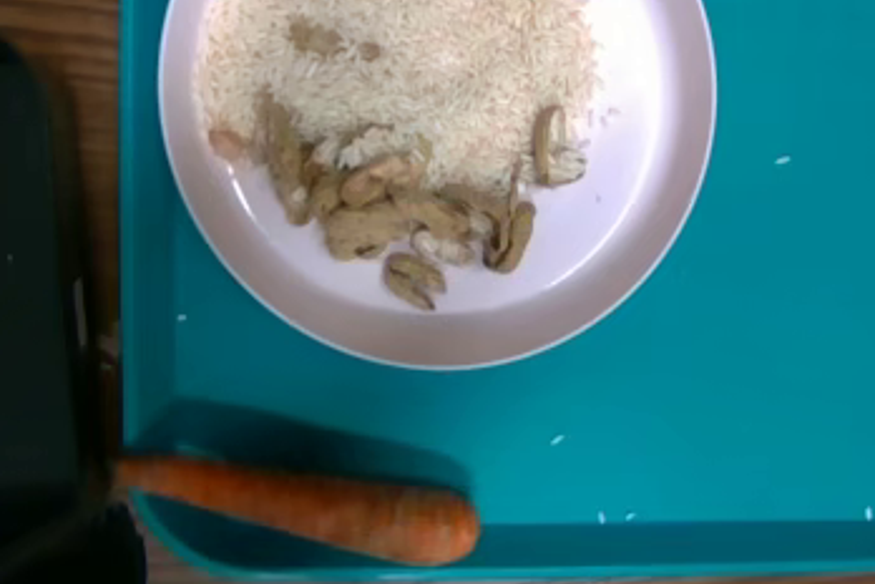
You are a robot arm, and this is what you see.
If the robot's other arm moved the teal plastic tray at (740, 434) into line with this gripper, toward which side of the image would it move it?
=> left
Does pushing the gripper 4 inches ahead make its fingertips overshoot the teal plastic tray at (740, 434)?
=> nope
